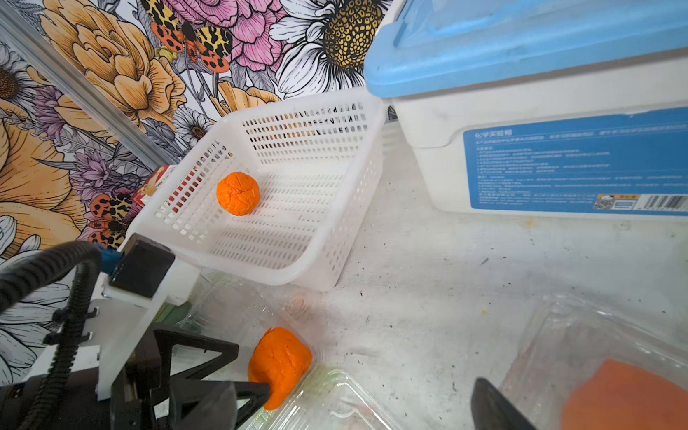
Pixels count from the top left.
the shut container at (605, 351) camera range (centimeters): 20
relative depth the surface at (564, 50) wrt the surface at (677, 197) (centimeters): -5
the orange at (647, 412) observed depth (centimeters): 13
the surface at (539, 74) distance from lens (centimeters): 18
